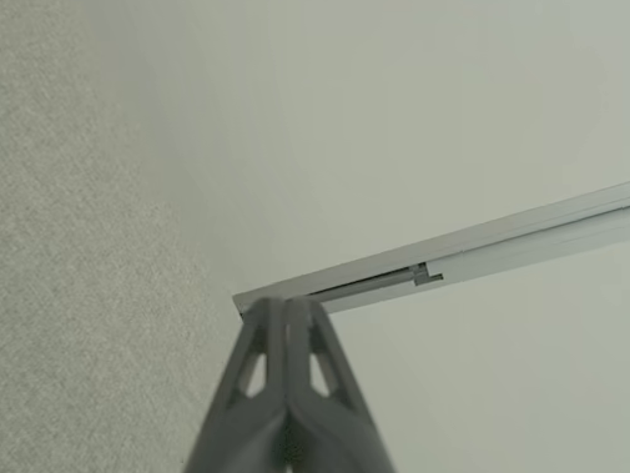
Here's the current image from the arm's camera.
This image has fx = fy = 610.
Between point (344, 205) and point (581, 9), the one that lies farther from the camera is point (344, 205).
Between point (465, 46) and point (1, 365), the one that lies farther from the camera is point (465, 46).
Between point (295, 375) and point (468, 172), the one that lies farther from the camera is point (468, 172).
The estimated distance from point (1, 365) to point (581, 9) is 62.2 cm.
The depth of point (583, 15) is 62.4 cm.
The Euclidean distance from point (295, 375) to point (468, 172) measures 64.4 cm.
